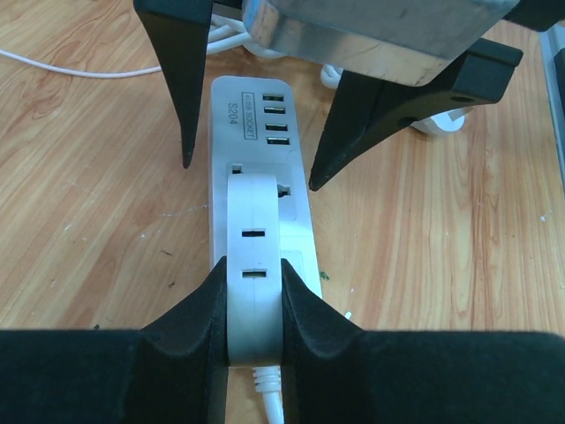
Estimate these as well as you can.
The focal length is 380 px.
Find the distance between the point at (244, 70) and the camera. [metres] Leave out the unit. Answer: 0.295
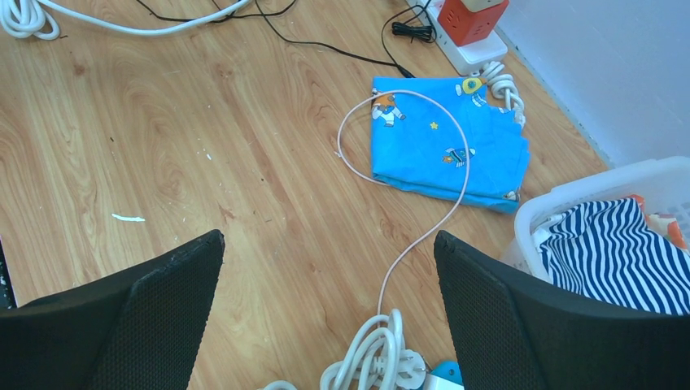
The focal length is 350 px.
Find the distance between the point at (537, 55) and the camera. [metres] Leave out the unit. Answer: 0.557
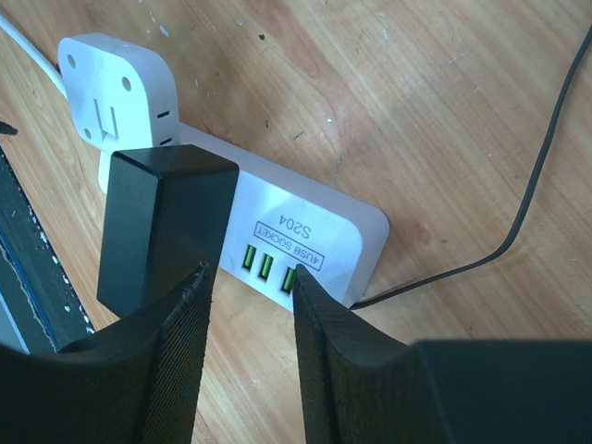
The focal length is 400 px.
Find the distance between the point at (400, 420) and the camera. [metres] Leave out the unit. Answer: 0.038
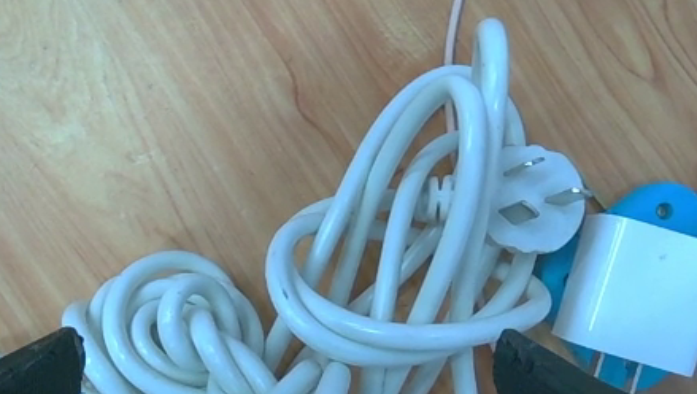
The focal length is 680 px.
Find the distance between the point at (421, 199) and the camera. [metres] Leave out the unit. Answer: 0.226
